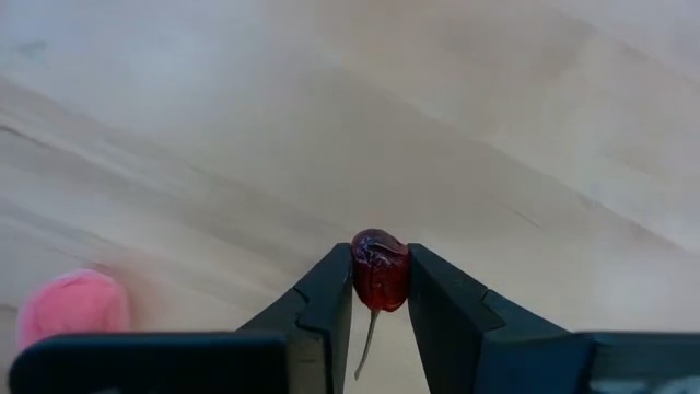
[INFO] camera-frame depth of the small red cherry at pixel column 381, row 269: 10 cm
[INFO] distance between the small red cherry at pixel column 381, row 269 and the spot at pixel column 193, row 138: 8 cm
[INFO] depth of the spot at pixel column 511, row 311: 7 cm
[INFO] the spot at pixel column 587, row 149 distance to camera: 13 cm
